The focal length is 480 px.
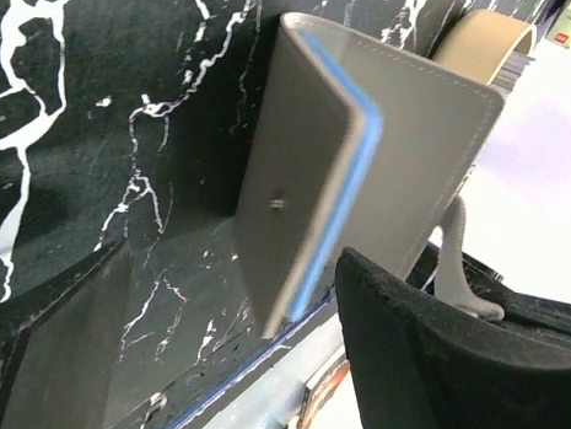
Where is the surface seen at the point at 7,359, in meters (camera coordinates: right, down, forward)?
(-0.041, 0.021, 0.068)

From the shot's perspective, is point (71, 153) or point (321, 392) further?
point (321, 392)

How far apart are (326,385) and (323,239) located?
778mm

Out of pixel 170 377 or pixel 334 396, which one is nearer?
pixel 170 377

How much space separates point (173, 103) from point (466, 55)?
0.239 metres

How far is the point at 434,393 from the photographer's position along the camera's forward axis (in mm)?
75

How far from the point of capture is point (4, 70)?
0.102 metres

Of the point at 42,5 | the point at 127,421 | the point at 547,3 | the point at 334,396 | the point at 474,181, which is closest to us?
the point at 42,5

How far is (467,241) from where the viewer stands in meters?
0.884

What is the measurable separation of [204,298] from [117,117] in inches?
5.89

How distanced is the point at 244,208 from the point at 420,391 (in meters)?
0.150

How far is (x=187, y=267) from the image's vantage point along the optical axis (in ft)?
0.760

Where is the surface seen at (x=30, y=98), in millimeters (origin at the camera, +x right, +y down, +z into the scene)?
(-63, -29, 112)

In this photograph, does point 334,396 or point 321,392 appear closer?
point 321,392

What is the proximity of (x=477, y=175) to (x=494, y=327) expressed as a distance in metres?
0.794

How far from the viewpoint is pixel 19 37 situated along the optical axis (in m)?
0.101

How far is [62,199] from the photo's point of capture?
0.460 ft

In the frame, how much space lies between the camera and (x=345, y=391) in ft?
3.526

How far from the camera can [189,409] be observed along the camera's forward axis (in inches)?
14.64

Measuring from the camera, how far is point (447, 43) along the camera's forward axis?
0.331 meters

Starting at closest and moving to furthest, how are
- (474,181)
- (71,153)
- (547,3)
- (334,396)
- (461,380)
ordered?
(461,380) < (71,153) < (547,3) < (474,181) < (334,396)

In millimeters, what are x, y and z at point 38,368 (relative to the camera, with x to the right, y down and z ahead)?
(-41, 26, 78)

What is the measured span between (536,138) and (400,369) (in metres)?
0.763
